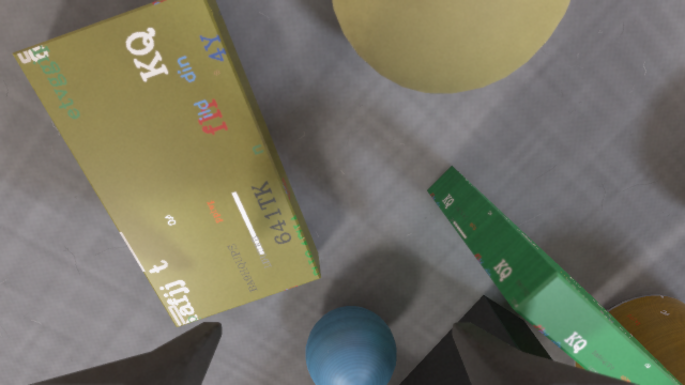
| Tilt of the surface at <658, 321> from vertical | 0° |
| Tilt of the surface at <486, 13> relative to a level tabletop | 20° |
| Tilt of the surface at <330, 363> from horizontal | 43° |
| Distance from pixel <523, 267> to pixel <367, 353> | 82 millimetres |
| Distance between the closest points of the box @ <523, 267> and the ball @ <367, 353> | 53 millimetres |
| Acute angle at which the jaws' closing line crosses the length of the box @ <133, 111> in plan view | 71° |
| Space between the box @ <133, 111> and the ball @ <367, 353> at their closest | 22 millimetres |
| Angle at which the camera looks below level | 67° |
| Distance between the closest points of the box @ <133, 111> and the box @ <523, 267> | 53 millimetres |
